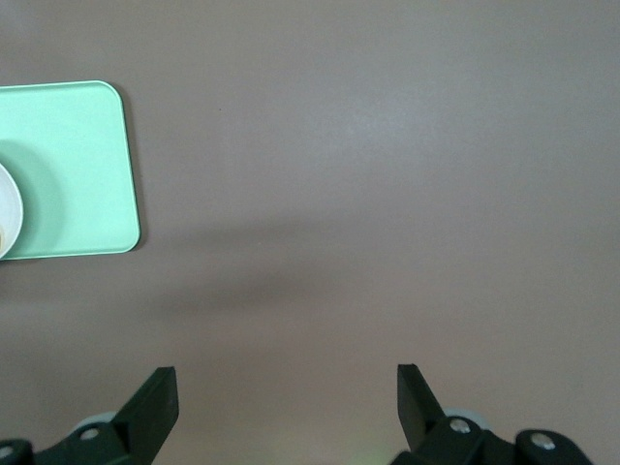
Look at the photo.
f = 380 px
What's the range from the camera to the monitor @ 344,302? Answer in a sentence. I can't find the monitor in this picture.
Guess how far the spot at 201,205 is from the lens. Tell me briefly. Looks like 596 mm.
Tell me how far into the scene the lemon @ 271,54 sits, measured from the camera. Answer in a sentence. This image doesn't seem to have a lemon in it.
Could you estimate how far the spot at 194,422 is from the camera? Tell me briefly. 659 mm from the camera.
